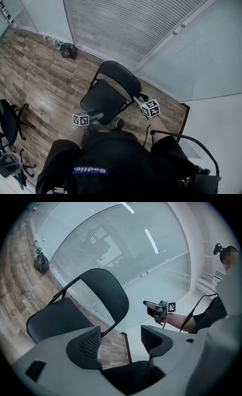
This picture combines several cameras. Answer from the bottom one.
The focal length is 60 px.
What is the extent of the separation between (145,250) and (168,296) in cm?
101.0

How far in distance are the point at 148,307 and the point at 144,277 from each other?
636 millimetres

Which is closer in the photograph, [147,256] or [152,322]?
[147,256]

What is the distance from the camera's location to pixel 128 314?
1154mm

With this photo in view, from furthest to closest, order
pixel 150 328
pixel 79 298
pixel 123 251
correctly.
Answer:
pixel 79 298, pixel 123 251, pixel 150 328

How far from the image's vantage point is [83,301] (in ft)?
3.002

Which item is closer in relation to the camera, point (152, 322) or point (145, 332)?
point (145, 332)

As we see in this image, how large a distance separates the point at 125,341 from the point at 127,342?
79mm

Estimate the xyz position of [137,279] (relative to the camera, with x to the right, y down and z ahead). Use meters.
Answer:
(0.243, -0.294, 0.809)

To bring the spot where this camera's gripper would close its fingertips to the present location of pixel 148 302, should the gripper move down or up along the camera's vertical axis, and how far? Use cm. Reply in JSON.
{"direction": "up", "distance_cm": 3.3}

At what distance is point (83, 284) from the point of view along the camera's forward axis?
2.509ft

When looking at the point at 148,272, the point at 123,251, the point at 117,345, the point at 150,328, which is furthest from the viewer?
the point at 117,345

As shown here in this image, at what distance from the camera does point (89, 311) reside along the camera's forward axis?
1013 millimetres

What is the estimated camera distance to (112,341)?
3.883ft

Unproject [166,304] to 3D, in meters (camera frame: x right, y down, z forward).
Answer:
(0.269, 0.034, 0.289)

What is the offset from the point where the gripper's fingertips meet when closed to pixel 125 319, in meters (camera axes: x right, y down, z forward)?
(0.103, 0.406, 1.127)

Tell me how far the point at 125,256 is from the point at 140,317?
3.926 ft

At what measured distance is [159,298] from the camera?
1.028 metres

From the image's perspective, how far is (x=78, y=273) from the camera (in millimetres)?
680

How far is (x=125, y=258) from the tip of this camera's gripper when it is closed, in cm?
80.9

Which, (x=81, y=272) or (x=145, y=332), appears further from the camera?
(x=81, y=272)

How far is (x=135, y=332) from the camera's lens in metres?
1.449

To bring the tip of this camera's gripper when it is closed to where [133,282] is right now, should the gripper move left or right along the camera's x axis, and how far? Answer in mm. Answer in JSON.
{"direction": "right", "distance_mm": 174}

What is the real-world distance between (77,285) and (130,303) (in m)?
0.934

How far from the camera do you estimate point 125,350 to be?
1284 millimetres

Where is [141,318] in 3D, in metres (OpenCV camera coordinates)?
(0.485, 0.458, 1.273)

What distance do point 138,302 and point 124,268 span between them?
626mm
